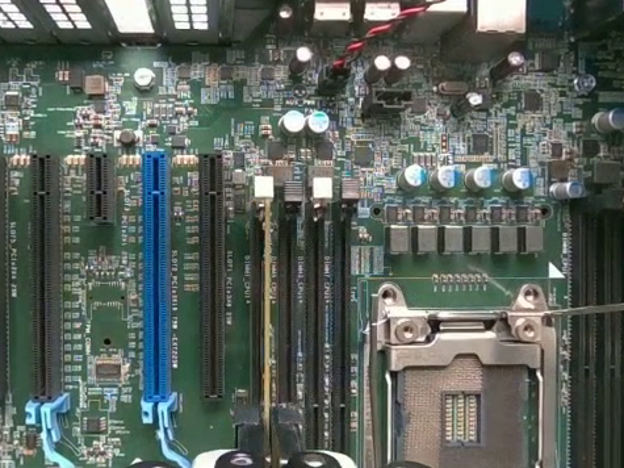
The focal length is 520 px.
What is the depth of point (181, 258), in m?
0.197
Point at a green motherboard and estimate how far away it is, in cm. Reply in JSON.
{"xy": [122, 95], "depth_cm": 19.6}
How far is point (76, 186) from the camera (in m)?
0.196
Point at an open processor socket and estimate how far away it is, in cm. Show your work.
Pixel: (457, 410)
Edge pixels: (379, 401), (555, 395)
Size in pixels = sqrt((555 - 379)^2 + (401 - 395)^2) = 176 px
Real size: about 6.9 cm
Distance from the camera = focal length * real size / size in pixels = 520 * 6.9 / 176 = 20.4 cm
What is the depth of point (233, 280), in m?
0.197
